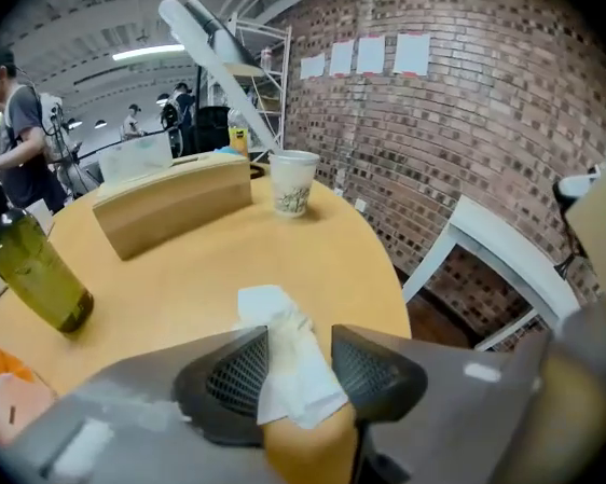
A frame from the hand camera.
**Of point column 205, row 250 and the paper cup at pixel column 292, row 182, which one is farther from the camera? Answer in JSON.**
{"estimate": "paper cup at pixel column 292, row 182"}

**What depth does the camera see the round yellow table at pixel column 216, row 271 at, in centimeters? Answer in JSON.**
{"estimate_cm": 16.6}

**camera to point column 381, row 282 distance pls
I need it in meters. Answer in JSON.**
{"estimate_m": 0.177}

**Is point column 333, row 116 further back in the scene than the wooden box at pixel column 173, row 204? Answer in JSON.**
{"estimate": true}

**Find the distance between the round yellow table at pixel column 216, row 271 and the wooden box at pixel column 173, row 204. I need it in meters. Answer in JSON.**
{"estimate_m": 0.120}

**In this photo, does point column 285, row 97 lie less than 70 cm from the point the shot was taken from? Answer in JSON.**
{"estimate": false}

